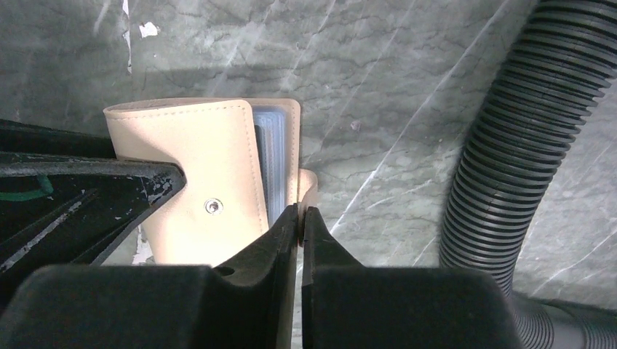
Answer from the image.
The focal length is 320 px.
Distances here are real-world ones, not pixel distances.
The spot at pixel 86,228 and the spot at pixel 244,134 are 72 mm apart.
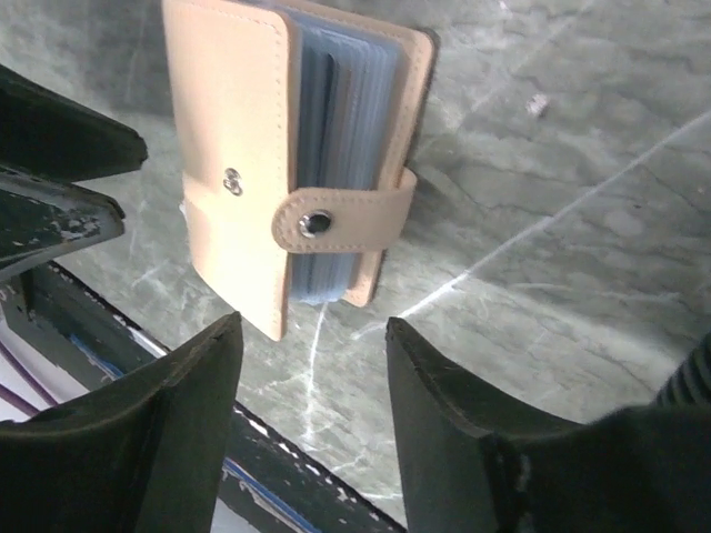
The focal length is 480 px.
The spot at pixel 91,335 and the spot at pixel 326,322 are 225 mm apart.
